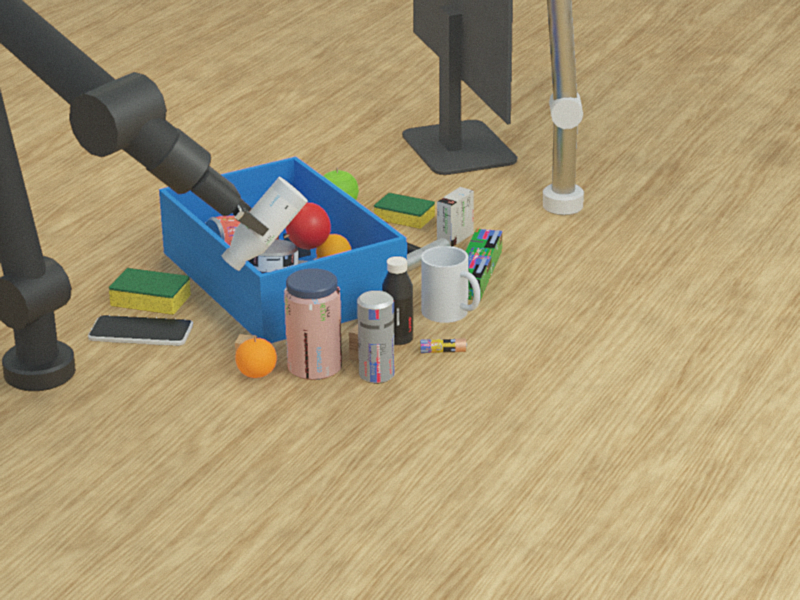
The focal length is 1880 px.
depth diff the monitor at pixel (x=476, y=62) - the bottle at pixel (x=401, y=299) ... 0.53 metres
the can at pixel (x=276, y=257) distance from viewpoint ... 3.02 metres
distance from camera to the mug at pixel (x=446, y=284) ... 2.96 metres
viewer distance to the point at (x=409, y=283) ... 2.89 metres
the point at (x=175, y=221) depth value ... 3.14 metres
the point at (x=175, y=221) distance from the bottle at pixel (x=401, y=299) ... 0.47 metres
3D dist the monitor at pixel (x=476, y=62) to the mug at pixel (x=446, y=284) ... 0.62 metres
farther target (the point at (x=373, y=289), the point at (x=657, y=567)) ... the point at (x=373, y=289)
